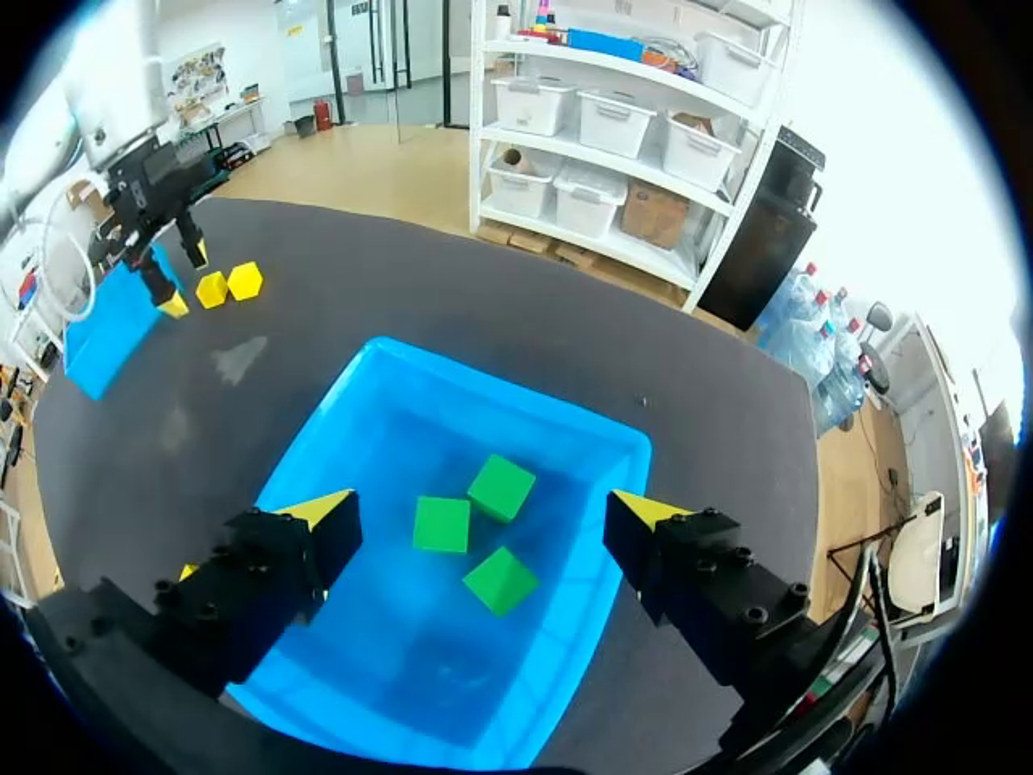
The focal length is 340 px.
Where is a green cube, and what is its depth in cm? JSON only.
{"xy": [501, 488], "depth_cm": 18.3}
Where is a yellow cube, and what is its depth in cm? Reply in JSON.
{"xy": [246, 278], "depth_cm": 29.8}
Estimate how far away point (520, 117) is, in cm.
106.0
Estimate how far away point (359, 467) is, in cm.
21.1
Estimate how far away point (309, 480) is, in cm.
16.6
